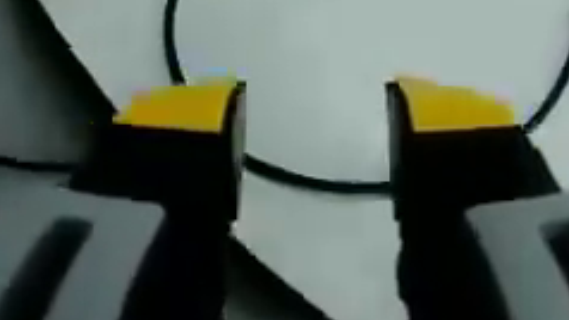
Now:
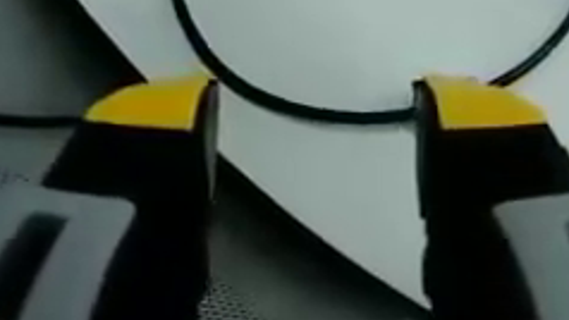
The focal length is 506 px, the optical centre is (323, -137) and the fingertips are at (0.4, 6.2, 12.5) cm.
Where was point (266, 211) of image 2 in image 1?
[255, 272]
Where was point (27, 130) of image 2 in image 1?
[17, 172]
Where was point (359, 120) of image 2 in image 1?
[347, 189]
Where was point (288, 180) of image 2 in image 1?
[277, 244]
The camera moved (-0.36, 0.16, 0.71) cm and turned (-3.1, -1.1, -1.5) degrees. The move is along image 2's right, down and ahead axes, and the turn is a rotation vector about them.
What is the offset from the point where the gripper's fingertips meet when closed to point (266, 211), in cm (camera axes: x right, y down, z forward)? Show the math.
Match in image 1: (255, 272)
Lens distortion: too large to triangulate
Estimated depth: about 19.4 cm
Right of the camera: about -2.7 cm
Down from the camera: about 16.3 cm
Offset = (right, down, depth) - fingertips = (-2.7, 16.3, 19.4) - (0.4, 6.2, 12.5) = (-3.1, 10.1, 6.9) cm
Would the fingertips close on that exact spot? no
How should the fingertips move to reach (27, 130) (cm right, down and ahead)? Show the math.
Match in image 1: (17, 172)
Lens distortion: too large to triangulate
Estimated depth: about 19.8 cm
Right of the camera: about -15.0 cm
Down from the camera: about 13.6 cm
Offset = (right, down, depth) - fingertips = (-15.0, 13.6, 19.8) - (0.4, 6.2, 12.5) = (-15.4, 7.4, 7.3) cm
Would the fingertips close on that exact spot? no
